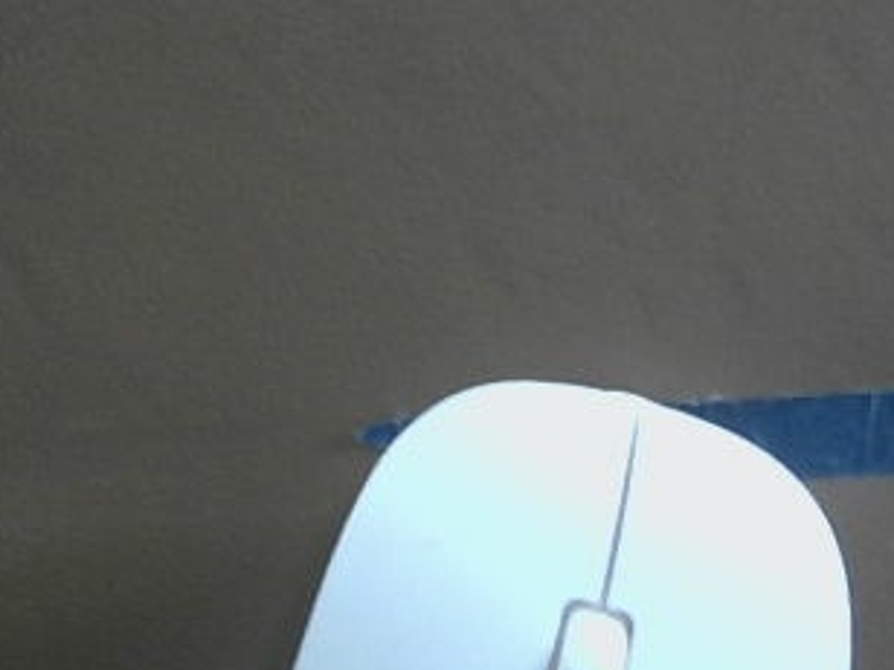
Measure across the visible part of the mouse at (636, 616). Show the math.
Actual size ≈ 5.4 cm
Endpoints: (309, 616), (849, 616)
Size in pixels = 849 − 309 = 540 px
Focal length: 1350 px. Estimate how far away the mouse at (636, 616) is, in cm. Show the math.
Distance = focal length × actual size / size in pixels = 1350 × 5.4 / 540 = 13.5 cm
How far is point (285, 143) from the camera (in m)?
0.155
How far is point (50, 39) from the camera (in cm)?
15.3
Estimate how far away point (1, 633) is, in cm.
15.6
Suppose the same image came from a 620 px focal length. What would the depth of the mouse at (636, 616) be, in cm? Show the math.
Distance = focal length × actual size / size in pixels = 620 × 5.4 / 540 = 6.2 cm
